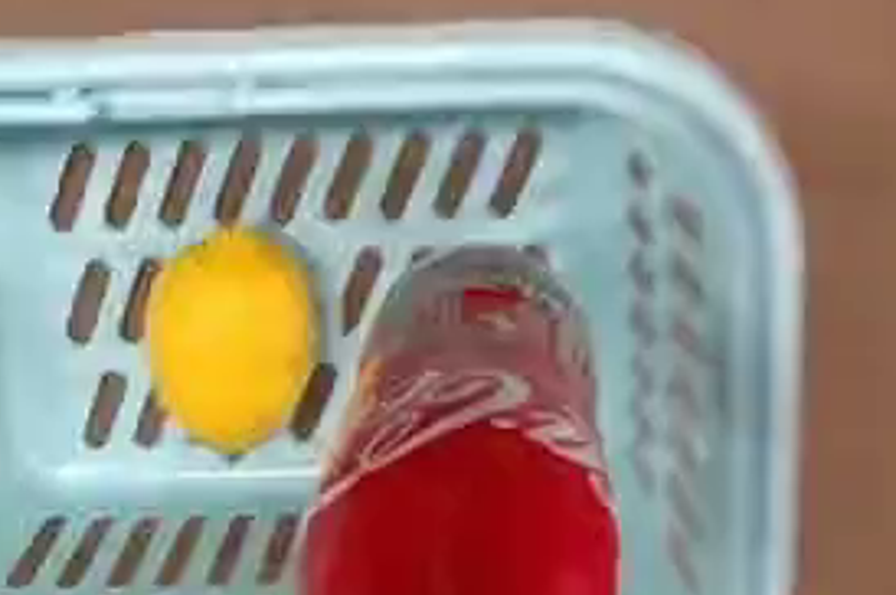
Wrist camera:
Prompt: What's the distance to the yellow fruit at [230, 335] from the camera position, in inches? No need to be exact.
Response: 18 inches

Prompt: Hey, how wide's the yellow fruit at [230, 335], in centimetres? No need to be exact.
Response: 6 centimetres

